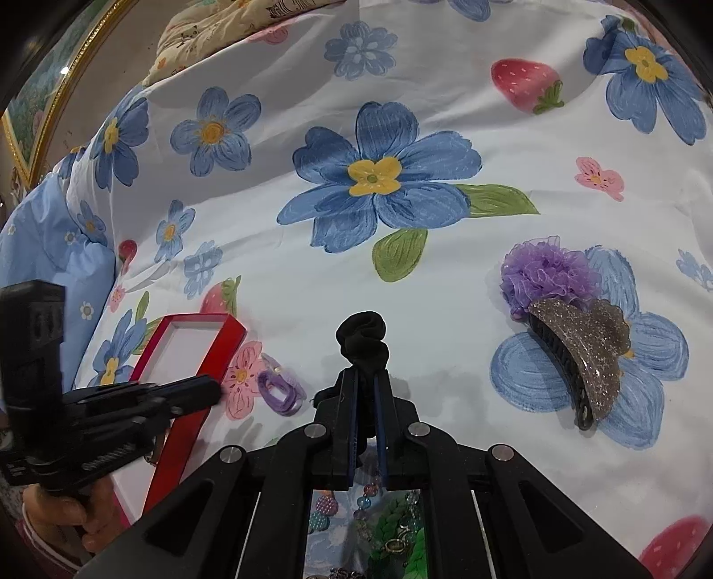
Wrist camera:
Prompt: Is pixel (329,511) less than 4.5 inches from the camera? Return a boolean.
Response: false

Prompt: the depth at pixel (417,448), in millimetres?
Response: 74 millimetres or so.

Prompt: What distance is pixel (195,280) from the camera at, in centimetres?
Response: Estimated at 40.8 centimetres.

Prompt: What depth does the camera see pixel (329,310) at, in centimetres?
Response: The depth is 24.6 centimetres.

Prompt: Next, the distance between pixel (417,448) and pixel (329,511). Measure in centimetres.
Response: About 12.0 centimetres.

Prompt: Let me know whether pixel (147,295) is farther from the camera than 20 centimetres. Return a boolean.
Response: true

